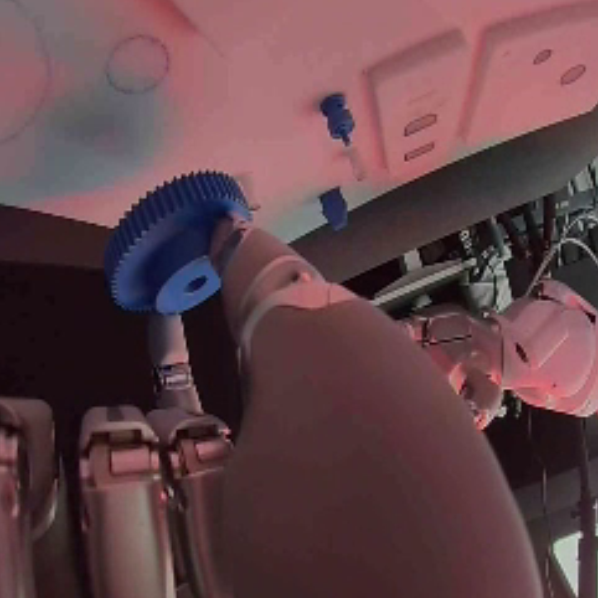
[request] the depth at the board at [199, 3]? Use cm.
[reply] about 8.2 cm
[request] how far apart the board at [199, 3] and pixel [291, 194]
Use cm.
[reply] about 17.4 cm
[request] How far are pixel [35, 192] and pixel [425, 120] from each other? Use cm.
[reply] about 21.8 cm
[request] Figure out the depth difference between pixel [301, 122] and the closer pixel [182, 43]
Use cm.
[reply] about 7.4 cm
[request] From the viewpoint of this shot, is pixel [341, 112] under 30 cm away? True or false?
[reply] true
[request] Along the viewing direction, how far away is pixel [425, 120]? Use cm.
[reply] about 19.8 cm
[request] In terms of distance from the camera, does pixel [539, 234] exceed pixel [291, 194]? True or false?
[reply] true
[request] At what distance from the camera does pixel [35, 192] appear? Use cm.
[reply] about 12.5 cm
